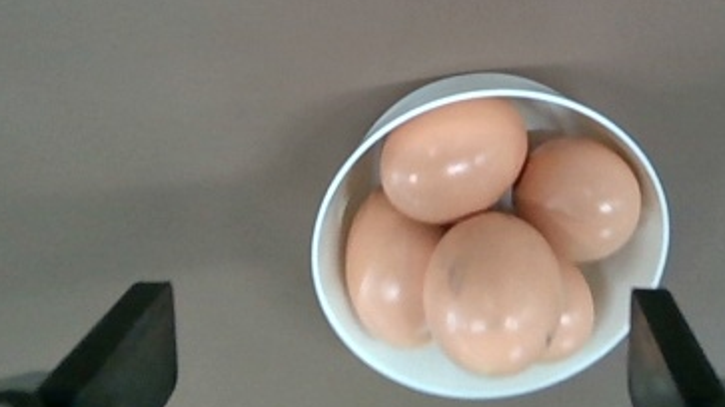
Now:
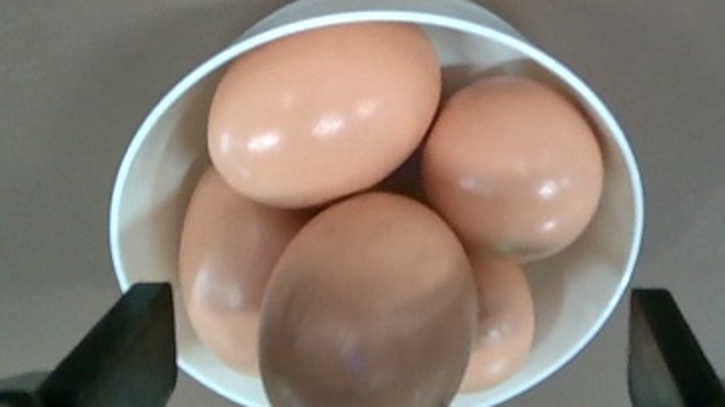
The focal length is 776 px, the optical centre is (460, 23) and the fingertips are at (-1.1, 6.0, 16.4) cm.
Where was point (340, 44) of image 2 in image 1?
[465, 114]
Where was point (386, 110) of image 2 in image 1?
[493, 158]
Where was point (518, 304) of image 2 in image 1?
[582, 296]
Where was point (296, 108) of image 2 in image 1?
[437, 157]
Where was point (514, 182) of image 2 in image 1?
[581, 203]
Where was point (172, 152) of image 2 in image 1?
[342, 192]
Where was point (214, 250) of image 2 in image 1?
[377, 257]
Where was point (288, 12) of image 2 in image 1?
[424, 94]
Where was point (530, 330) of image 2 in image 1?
[591, 316]
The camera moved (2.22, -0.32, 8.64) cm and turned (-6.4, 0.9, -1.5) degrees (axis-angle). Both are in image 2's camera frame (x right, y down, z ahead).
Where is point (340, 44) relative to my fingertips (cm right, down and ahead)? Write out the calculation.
Same point in image 1: (465, 114)
Lens distortion: small
With the camera's turn undone = (465, 114) rotated by (6.4, -0.9, 1.5) degrees = (452, 27)
Shift in x = 452 − 340 = 112 px
Pixels from centre = 452 − 460 = -8 px
Depth = (focal length × move right − pixels from centre × move ahead) ÷ shift = (776 × 2.22 − (-8) × 8.64) ÷ 112 = (1722.72 − (-69.12)) ÷ 112 = 1791.84 ÷ 112 = 16.0 cm
Right of the camera = (x − centre x) × depth ÷ focal length = (340 − 460) × 16.0 ÷ 776 = -2.5 cm
Down from the camera = (y − centre y) × depth ÷ focal length = (44 − 23) × 16.0 ÷ 776 = 0.4 cm
From the fingertips = (right, down, depth) − fingertips = (-2.5, 0.4, 16.0) − (-1.1, 6.0, 16.4) = (-1.4, -5.6, -0.4) cm
Between the fingers? no
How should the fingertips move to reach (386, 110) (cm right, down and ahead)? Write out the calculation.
Same point in image 1: (493, 158)
Lens distortion: small
With the camera's turn undone = (493, 158) rotated by (6.4, -0.9, 1.5) degrees = (478, 71)
Shift in x = 478 − 386 = 92 px
Pixels from centre = 478 − 460 = 18 px
Depth = (focal length × move right − pixels from centre × move ahead) ÷ shift = (776 × 2.22 − 18 × 8.64) ÷ 92 = (1722.72 − 155.52) ÷ 92 = 1567.2 ÷ 92 = 17.0 cm
Right of the camera = (x − centre x) × depth ÷ focal length = (386 − 460) × 17.0 ÷ 776 = -1.6 cm
Down from the camera = (y − centre y) × depth ÷ focal length = (110 − 23) × 17.0 ÷ 776 = 1.9 cm
From the fingertips = (right, down, depth) − fingertips = (-1.6, 1.9, 17.0) − (-1.1, 6.0, 16.4) = (-0.5, -4.1, 0.6) cm
Between the fingers? no
